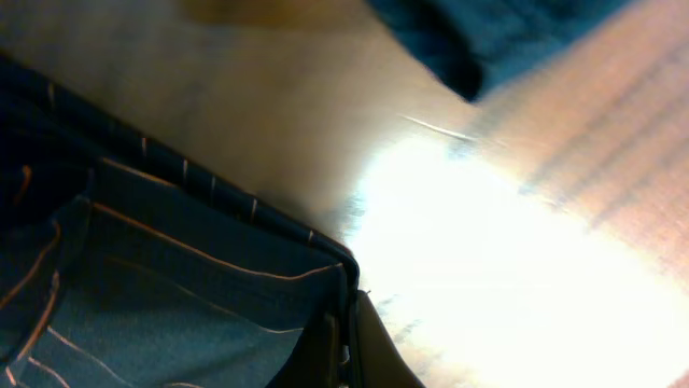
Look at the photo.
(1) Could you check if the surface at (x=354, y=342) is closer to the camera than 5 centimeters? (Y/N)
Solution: N
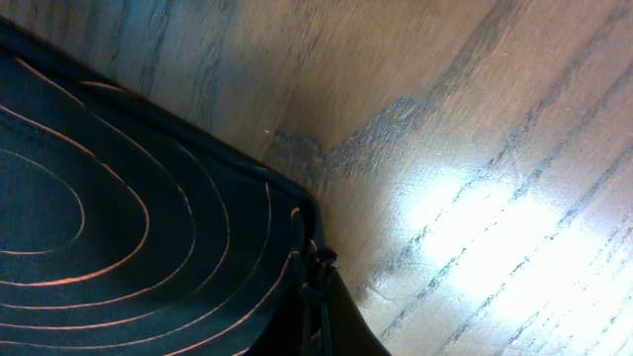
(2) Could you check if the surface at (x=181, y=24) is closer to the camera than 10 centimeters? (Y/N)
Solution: Y
